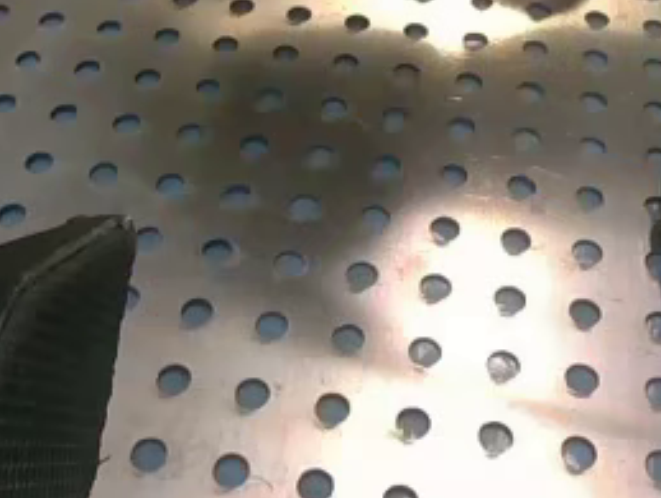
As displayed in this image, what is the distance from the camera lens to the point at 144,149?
0.225 meters

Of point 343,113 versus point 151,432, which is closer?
point 151,432

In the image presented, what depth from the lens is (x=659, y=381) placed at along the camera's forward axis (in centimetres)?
19.1

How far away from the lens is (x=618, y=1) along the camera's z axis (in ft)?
0.846

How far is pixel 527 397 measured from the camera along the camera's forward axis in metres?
0.189

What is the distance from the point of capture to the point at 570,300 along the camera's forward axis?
0.201 m

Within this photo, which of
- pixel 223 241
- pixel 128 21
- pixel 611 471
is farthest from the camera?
pixel 128 21

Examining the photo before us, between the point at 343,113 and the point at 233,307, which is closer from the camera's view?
the point at 233,307

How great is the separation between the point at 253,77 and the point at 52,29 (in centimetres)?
5.4

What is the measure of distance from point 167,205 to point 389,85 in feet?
0.201

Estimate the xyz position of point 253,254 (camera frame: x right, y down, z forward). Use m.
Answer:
(-0.016, 0.001, 0.208)

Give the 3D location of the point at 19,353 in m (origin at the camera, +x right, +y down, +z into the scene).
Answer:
(-0.023, 0.008, 0.076)

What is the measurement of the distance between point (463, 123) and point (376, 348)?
65 millimetres

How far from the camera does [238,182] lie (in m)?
0.219

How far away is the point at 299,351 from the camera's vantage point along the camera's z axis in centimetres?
19.5

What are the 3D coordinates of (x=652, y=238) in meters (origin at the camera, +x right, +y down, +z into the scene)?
(0.068, -0.002, 0.210)

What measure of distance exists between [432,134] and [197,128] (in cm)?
5.4

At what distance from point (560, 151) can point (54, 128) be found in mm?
115

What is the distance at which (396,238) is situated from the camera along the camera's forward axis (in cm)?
21.0

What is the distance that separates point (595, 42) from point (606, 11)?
0.50 inches

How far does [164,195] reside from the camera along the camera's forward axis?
21.8 centimetres

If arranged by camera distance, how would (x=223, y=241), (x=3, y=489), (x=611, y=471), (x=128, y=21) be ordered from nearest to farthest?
(x=3, y=489), (x=611, y=471), (x=223, y=241), (x=128, y=21)
